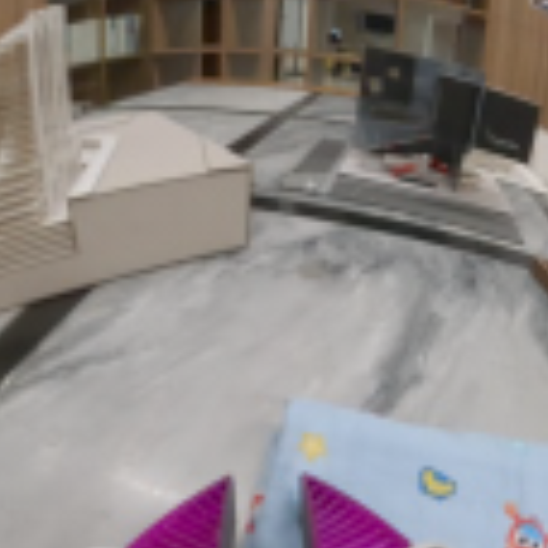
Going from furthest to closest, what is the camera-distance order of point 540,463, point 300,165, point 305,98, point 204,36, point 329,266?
point 204,36, point 305,98, point 300,165, point 329,266, point 540,463

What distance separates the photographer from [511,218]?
0.57 meters

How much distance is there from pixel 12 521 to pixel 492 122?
26.72 inches

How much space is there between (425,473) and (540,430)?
122 millimetres

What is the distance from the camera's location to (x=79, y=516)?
0.18m

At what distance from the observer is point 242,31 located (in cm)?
279.5

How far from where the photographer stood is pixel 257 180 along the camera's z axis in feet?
1.97

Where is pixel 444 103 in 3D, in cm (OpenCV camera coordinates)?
(24.5, -25.0, 53.6)

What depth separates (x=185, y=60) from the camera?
3.12 meters

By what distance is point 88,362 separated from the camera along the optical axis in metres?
0.28

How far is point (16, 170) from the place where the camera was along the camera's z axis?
27.6cm

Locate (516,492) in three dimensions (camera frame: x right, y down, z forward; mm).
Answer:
(141, 120, 185)

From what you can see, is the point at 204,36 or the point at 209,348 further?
the point at 204,36

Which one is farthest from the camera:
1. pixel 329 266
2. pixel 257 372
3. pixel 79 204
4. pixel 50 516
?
pixel 329 266

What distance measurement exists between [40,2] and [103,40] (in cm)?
61.3

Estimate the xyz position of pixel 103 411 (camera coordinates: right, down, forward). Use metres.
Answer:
(-0.109, 0.086, 0.243)

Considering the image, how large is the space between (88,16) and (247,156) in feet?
7.13

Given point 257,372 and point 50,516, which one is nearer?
point 50,516

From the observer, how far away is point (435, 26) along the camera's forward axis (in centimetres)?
495.8

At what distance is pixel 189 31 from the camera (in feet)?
9.64

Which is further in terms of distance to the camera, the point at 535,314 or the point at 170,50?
the point at 170,50

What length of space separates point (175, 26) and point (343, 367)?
325.1 cm

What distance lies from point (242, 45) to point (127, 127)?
2820mm
